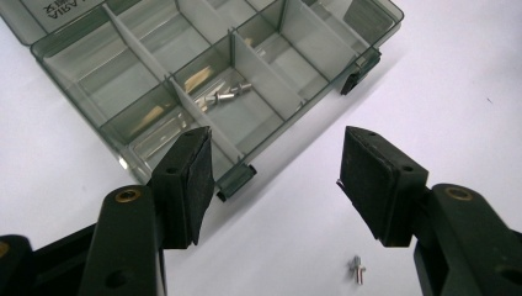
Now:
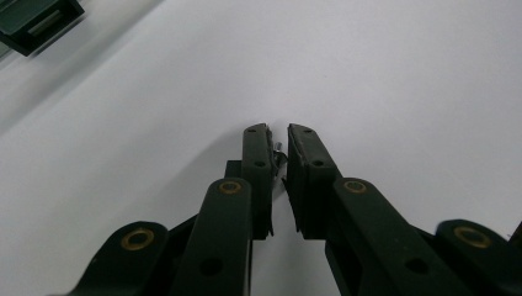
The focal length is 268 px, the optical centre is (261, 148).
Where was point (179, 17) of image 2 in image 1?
[299, 172]
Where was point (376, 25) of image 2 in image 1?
hidden
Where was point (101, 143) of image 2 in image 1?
[254, 251]
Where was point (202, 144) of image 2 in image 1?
[312, 255]
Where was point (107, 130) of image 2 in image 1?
[258, 243]
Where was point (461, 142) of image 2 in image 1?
hidden
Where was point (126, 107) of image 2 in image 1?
[269, 229]
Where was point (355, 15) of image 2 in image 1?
hidden
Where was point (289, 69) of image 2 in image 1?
hidden
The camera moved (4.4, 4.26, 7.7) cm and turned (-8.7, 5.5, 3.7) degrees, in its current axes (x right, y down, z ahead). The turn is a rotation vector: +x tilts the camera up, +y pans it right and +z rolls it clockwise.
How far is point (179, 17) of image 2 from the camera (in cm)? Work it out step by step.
In image 1: (299, 172)
Lens distortion: small
Without the rotation = (299, 172) rotated by (8.7, -5.5, -3.7) degrees = (273, 130)
Shift in y = 130 - 17 = 113 px
Pixels from centre = 130 - 148 = -18 px
Depth = (focal length × move down - pixels from centre × move ahead) / shift = (268 × 4.26 - (-18) × 7.7) / 113 = (1141.68 - (-138.6)) / 113 = 1280.28 / 113 = 11.3 cm
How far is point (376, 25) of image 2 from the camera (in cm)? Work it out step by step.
In image 1: hidden, so can't triangulate
Estimated depth ≈ 13.0 cm
